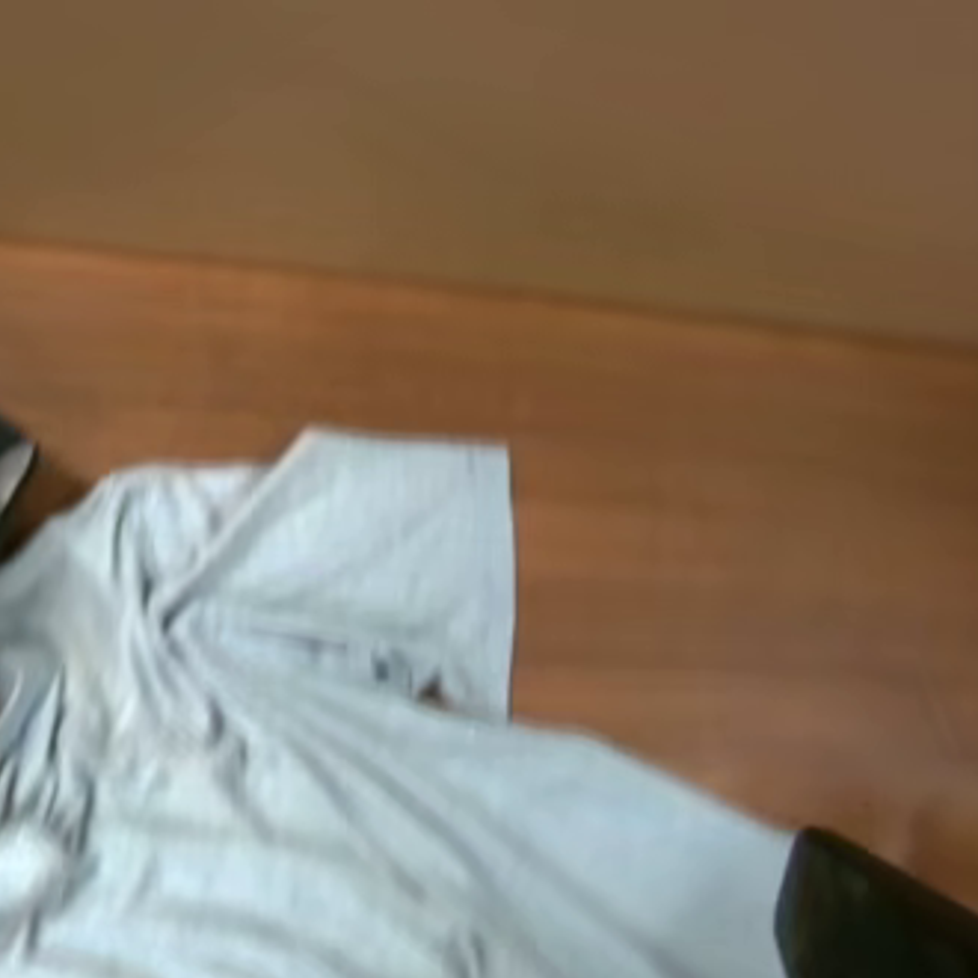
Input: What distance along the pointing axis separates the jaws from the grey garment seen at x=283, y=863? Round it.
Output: approx. 0.26 metres
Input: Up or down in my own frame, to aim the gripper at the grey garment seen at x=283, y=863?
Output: down
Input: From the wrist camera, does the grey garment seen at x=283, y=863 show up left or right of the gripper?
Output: left
